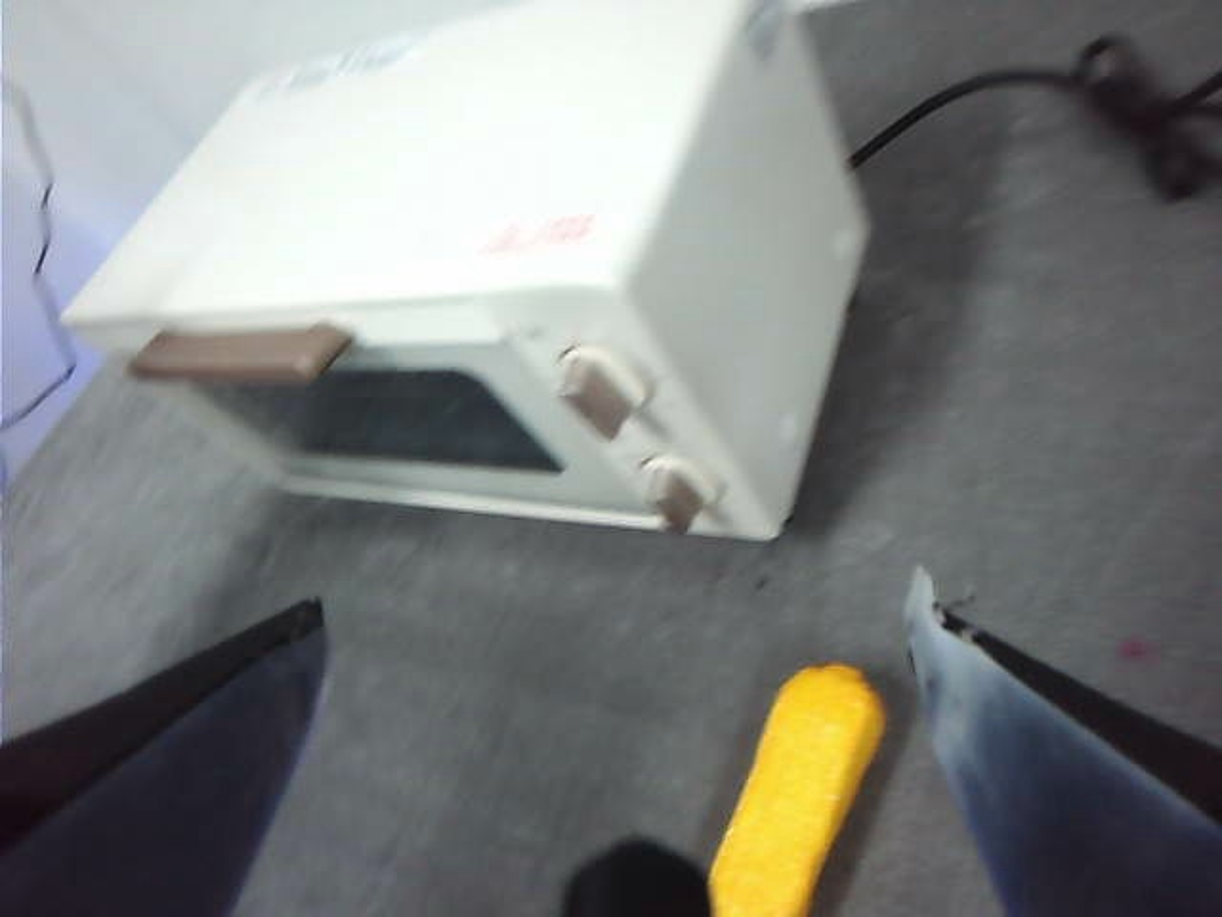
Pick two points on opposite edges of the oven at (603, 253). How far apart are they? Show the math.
Actual size ≈ 40.0 cm
Opposite edges: (150, 206), (854, 280)
Size in pixels = √((854 − 150)² + (280 − 206)²) = 708 px
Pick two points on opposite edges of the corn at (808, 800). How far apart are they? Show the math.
Actual size ≈ 3.8 cm
Opposite edges: (748, 778), (846, 815)
Size in pixels = √((846 − 748)² + (815 − 778)²) = 105 px
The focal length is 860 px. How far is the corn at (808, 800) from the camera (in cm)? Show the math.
Distance = focal length × actual size / size in pixels = 860 × 3.8 / 105 = 31.1 cm
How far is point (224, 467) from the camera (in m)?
0.699
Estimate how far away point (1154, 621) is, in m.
0.340
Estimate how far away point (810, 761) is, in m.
0.331
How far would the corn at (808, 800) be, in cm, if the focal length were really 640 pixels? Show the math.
Distance = focal length × actual size / size in pixels = 640 × 3.8 / 105 = 23.2 cm
